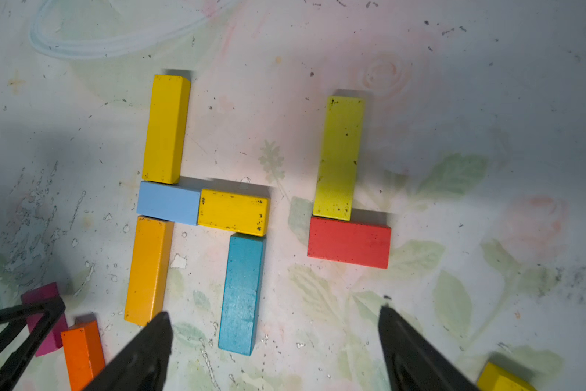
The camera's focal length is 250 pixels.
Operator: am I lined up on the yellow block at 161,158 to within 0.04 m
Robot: no
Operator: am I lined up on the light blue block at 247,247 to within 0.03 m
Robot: no
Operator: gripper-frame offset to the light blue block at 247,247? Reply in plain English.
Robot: Measured from the fingertips in gripper coordinates, the light blue block at 247,247 lies 0.017 m to the left, 0.055 m down and 0.097 m forward.
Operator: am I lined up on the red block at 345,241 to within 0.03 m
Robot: no
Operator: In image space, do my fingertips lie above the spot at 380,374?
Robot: Yes.
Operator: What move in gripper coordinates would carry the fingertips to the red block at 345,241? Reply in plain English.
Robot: Using the gripper's own axes, the move from the fingertips to the red block at 345,241 is 0.060 m to the right, 0.040 m down and 0.088 m forward.
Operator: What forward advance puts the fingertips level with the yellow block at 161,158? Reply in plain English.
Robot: Only counting the approach direction, the yellow block at 161,158 is forward of the fingertip plane by 0.142 m.
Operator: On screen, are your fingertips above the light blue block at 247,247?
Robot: No.
